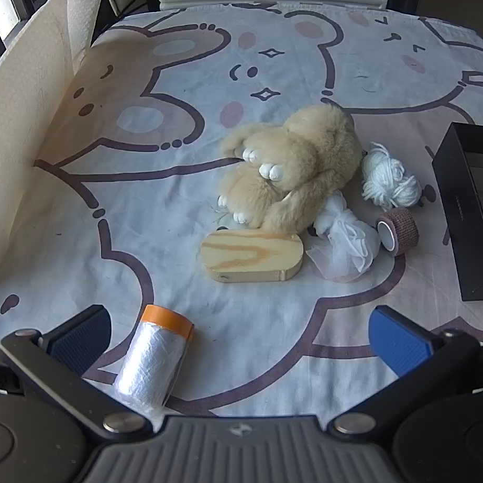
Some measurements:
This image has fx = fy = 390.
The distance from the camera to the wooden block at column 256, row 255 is 13.7 inches.
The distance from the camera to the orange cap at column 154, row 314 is 12.2 inches.
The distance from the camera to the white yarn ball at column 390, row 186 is 14.3 inches.
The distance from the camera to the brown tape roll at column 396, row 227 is 13.2 inches.
